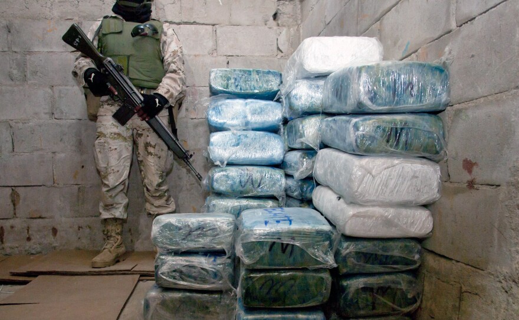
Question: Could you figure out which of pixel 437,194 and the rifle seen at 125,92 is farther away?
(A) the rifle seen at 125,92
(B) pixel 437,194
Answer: (A) the rifle seen at 125,92

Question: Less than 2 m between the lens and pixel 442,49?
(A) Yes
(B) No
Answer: (A) Yes

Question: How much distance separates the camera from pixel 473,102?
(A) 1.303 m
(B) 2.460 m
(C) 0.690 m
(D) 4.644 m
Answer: (A) 1.303 m

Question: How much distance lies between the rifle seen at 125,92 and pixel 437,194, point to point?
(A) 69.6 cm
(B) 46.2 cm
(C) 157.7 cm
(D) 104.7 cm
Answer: (C) 157.7 cm

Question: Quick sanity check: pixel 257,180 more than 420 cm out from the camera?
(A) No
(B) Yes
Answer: (A) No

